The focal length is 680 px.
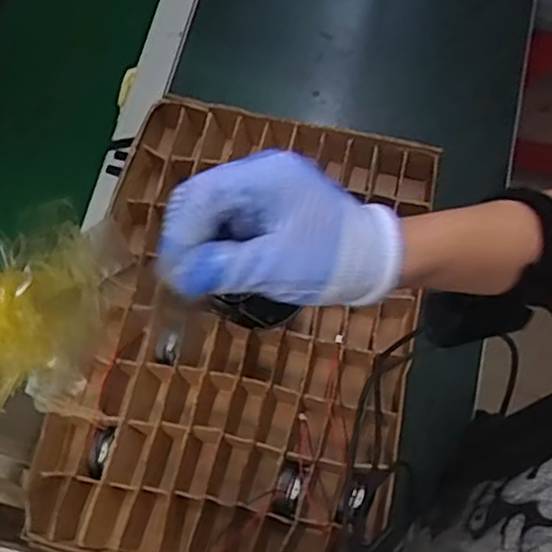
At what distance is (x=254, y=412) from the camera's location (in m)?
0.677

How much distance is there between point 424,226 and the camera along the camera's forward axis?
37.2 cm

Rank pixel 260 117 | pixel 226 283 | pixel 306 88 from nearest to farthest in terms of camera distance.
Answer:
pixel 226 283 → pixel 260 117 → pixel 306 88

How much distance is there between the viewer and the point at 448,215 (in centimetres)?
38.4

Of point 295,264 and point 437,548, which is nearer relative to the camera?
point 295,264

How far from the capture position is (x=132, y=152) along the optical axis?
0.730 m

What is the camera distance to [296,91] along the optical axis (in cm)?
82.1

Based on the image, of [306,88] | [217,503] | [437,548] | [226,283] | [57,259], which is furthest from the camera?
[306,88]

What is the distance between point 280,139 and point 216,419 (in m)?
0.312

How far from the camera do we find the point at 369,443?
0.658 meters

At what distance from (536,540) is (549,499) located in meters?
0.021

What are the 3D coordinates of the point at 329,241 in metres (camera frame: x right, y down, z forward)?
(0.025, -0.016, 0.323)

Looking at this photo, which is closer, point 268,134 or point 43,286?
point 43,286

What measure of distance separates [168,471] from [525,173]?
114.3 cm

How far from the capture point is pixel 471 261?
0.374m

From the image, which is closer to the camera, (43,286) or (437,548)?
(43,286)

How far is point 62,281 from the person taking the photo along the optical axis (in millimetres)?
344

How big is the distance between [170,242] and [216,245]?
22 mm

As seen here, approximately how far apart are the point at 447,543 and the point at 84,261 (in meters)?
0.269

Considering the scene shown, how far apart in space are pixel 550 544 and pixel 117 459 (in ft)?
1.287

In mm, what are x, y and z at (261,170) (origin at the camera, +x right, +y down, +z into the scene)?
(-7, -47, 313)

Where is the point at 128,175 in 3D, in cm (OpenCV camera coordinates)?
(-15.3, -10.4, 71.3)

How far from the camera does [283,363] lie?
2.194ft
